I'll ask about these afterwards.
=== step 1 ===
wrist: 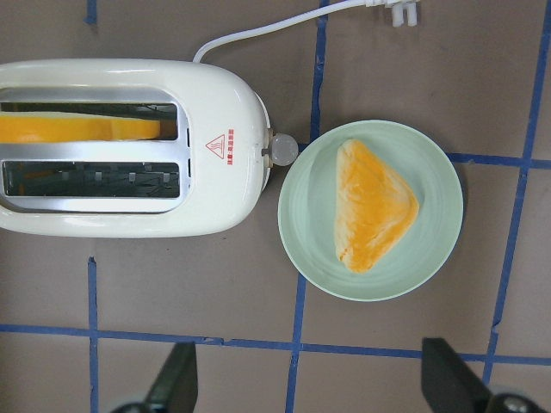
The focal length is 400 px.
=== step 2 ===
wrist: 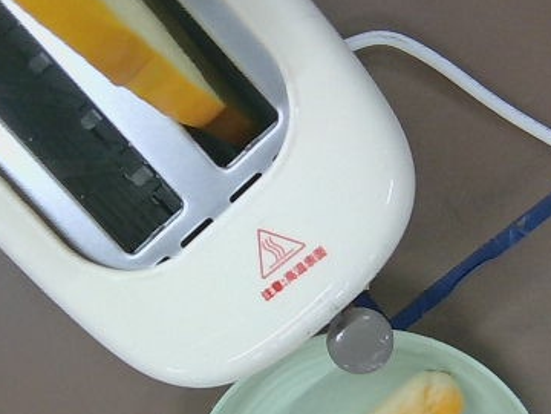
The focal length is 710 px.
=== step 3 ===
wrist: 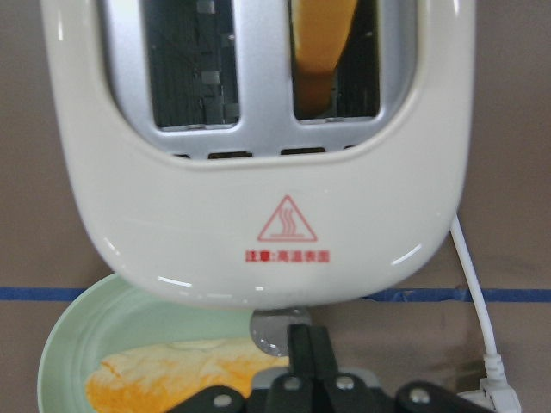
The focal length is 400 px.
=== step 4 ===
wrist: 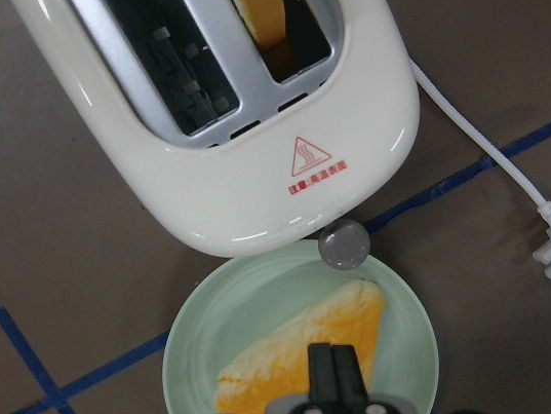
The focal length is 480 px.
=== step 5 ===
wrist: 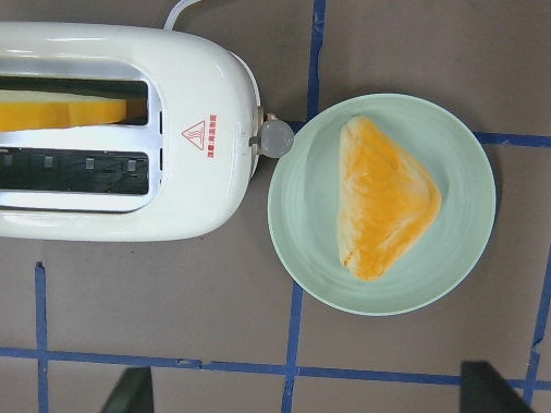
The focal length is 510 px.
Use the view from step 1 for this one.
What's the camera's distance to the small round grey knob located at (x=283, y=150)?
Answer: The depth is 308mm.
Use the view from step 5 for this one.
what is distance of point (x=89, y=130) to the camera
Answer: It's roughly 292mm from the lens.
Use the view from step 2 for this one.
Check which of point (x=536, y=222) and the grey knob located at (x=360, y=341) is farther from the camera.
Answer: It's point (x=536, y=222).
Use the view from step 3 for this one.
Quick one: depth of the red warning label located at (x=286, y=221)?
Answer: That's 118mm.
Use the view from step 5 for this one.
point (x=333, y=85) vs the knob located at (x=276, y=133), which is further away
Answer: Point (x=333, y=85) is further away.
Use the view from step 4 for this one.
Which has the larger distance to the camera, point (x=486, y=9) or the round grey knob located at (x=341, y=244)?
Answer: Point (x=486, y=9), by depth.
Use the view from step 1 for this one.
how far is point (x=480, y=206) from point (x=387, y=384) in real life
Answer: Best guess: 240mm.
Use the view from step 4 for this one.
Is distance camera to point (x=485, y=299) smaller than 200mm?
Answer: no
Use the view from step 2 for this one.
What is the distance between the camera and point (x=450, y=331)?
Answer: Approximately 382mm.
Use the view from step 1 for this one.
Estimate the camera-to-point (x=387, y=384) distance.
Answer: It's about 490mm away.
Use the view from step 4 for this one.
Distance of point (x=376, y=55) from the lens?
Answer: It's about 183mm away.
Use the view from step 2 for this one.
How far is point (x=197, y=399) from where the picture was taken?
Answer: 395mm.
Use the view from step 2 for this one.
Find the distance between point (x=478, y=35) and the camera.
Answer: That's 372mm.
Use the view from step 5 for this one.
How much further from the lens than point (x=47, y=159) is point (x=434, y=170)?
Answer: It's 117mm farther away.
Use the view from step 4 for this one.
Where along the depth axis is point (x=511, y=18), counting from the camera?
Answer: Roughly 338mm.
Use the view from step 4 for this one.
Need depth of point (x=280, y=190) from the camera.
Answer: Approximately 190mm.
